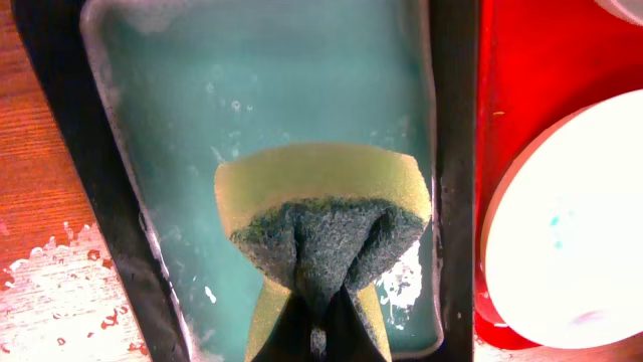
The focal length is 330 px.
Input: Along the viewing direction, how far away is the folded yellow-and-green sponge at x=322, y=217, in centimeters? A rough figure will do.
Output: Approximately 9 centimeters.
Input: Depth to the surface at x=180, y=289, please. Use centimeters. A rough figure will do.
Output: Somewhere near 20 centimeters.
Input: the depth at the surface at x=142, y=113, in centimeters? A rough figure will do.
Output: Estimated at 17 centimeters.
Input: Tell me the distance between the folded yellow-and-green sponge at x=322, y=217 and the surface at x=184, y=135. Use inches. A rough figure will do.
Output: Straight line: 5 inches.
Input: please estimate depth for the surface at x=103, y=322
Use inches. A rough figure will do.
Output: Roughly 8 inches from the viewpoint.
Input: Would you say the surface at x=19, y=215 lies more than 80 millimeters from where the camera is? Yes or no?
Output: yes
